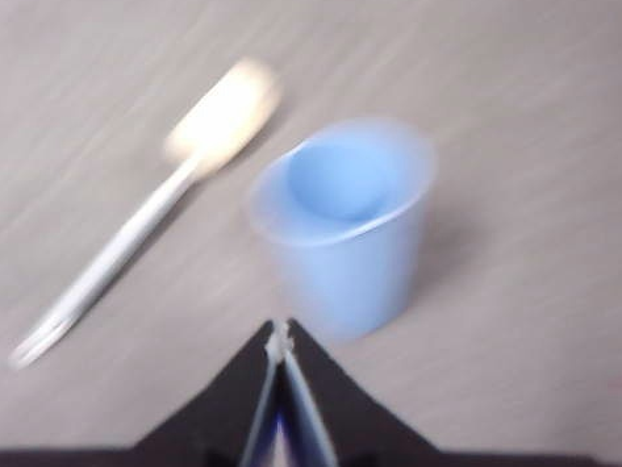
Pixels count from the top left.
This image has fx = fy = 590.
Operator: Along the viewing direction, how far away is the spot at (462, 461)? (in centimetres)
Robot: 5.0
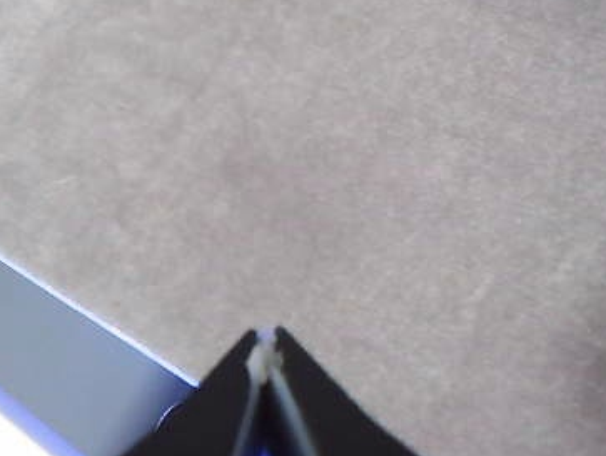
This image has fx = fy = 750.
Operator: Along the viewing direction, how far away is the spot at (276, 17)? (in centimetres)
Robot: 31.3
